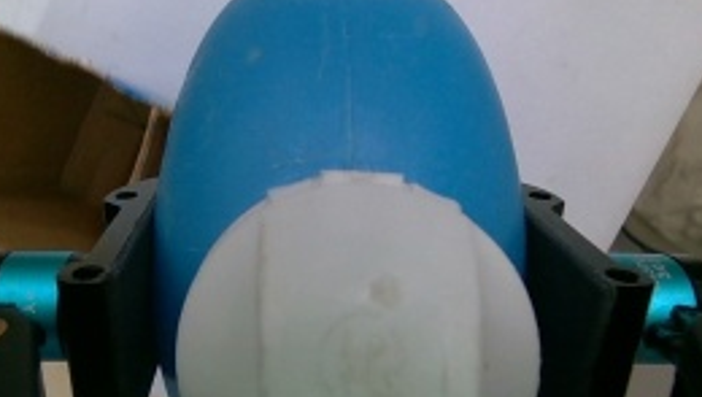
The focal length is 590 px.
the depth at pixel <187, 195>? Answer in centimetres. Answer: 8.2 centimetres
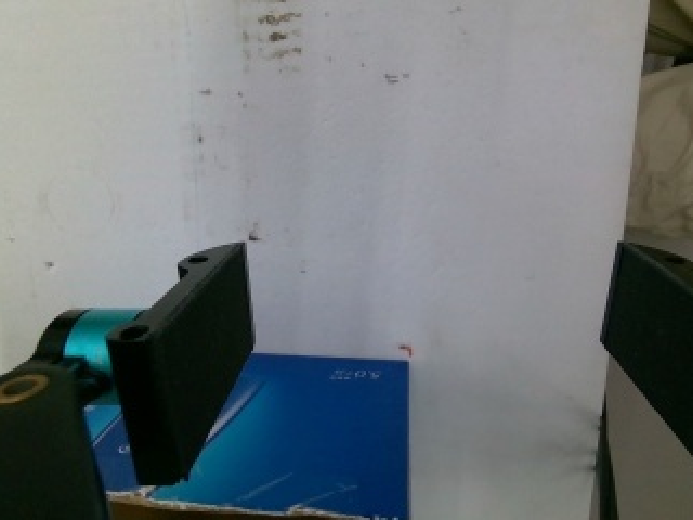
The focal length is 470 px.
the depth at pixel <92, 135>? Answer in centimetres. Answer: 34.4 centimetres
